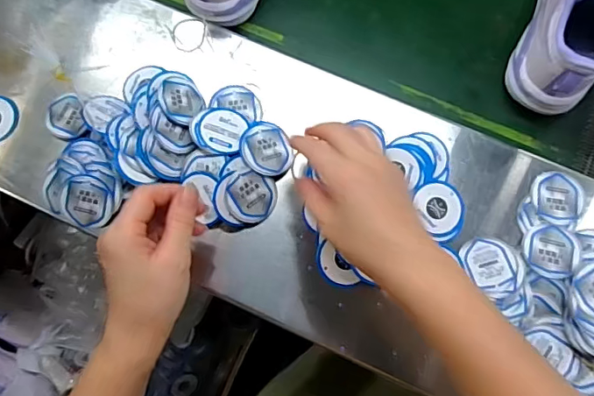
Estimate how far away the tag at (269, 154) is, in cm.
46.3
